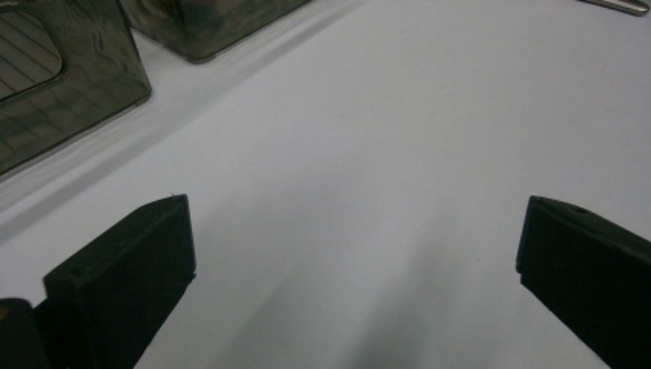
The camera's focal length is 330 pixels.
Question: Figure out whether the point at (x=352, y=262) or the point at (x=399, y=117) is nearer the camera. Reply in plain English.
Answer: The point at (x=352, y=262) sits closer.

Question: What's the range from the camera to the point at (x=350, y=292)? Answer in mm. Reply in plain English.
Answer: Its depth is about 131 mm.

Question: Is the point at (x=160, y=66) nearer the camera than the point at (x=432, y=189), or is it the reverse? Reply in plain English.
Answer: The closer one is the point at (x=432, y=189).

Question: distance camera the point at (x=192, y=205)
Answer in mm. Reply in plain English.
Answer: 151 mm.

